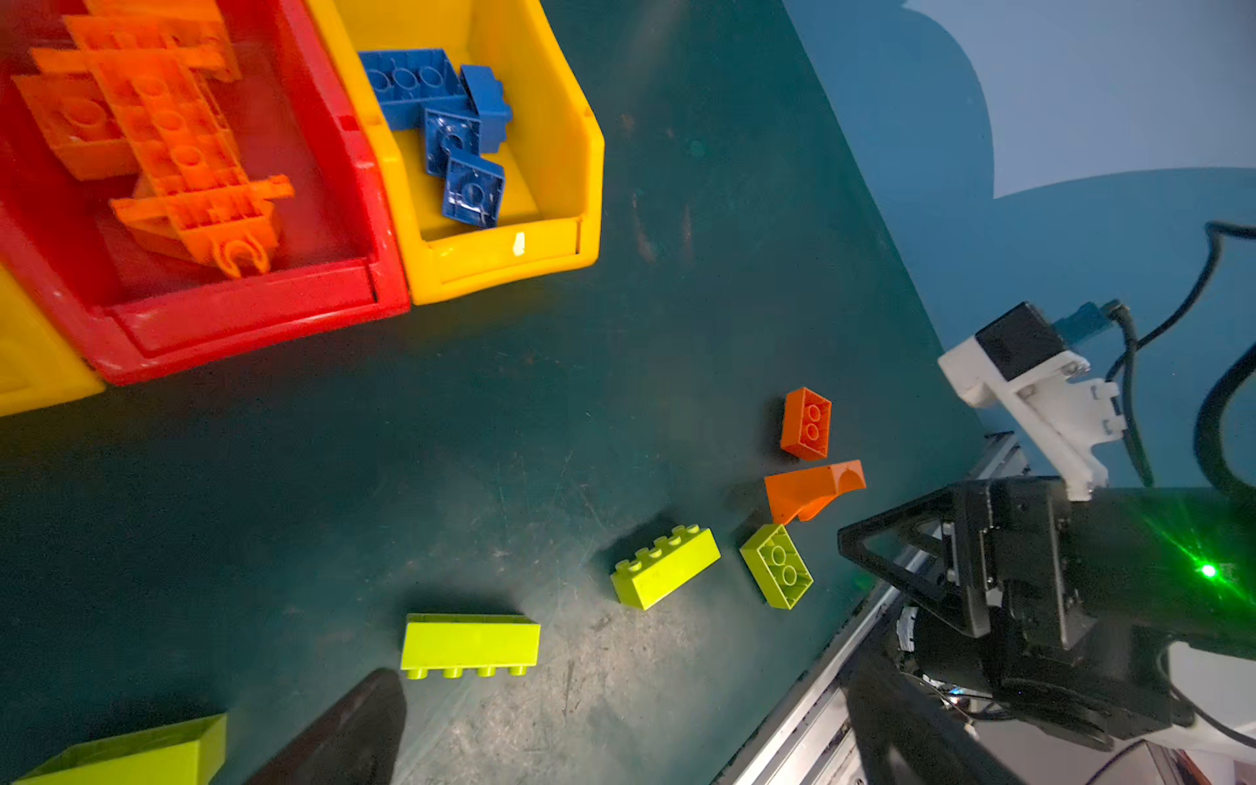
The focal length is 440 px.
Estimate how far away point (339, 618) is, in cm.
21.6
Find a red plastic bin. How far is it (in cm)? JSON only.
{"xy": [150, 314], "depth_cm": 16.8}
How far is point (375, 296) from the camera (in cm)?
21.1
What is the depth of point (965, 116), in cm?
44.5
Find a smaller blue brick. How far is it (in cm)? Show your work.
Location: (473, 178)
Opposite edges: (445, 183), (502, 194)
Size in pixels = sqrt((502 - 445)^2 + (194 - 183)^2) = 58 px
Physical size ≈ 3.2 cm
Depth = focal length * physical size / size in pixels = 440 * 3.2 / 58 = 24.3 cm
